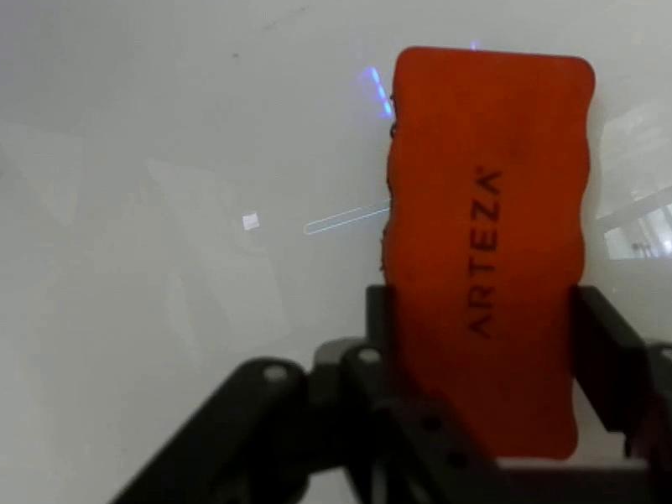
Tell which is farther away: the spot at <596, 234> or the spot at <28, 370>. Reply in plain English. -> The spot at <28, 370> is further away.
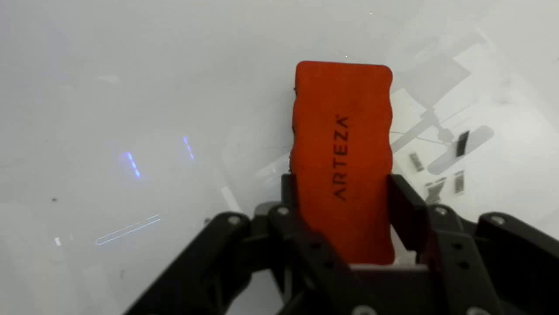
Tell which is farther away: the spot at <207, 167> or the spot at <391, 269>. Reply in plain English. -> The spot at <207, 167> is further away.
